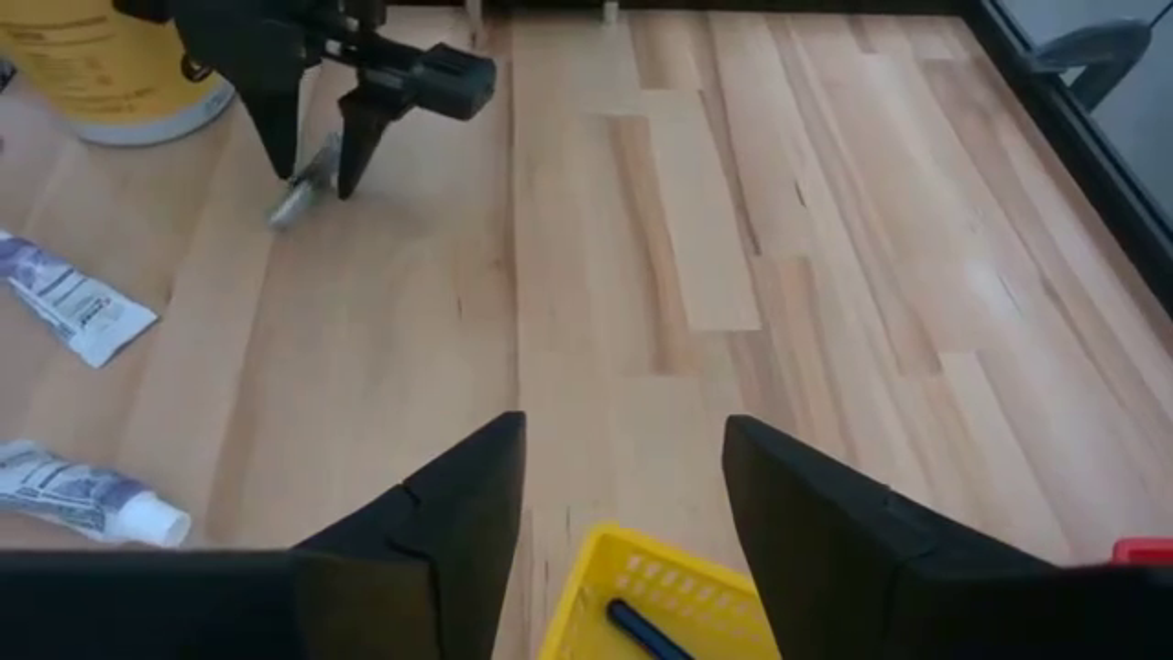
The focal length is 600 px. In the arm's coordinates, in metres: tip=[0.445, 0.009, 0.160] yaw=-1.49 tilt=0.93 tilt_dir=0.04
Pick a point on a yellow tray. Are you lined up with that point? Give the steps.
Yellow tray: at (664, 596)
Spot straight below the gripper: (594, 571)
Error right in the image ≈ 0.029 m
Error up in the image ≈ -0.004 m
Image right, in the arm's axes = (cos(yaw), sin(yaw)) = (cos(-1.49), sin(-1.49)) = (0.081, -0.997)
Image up, in the arm's axes = (-sin(yaw), cos(yaw)) = (0.997, 0.081)
Move = error right × image right + error up × image up = 0.029 × (0.081, -0.997) + (-0.004) × (0.997, 0.081) = (-0.002, -0.029) m
New position = tip + move = (0.445, 0.009) + (-0.002, -0.029) = (0.443, -0.020) m
Distance to move = √((-0.002)² + (-0.029)²) = 0.029 m
Lined up (within 0.02 m)? 0.029 ≥ 0.02, so no
